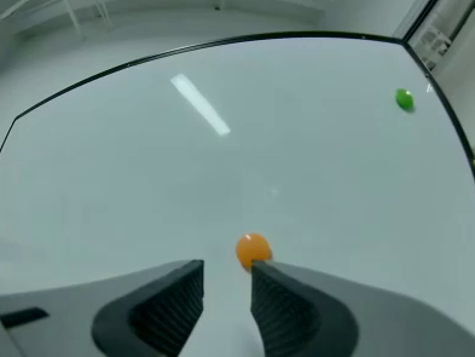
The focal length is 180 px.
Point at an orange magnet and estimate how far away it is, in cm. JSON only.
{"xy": [253, 251], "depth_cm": 15.8}
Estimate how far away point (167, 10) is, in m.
1.532
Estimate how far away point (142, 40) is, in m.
1.310
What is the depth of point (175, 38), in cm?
133.6
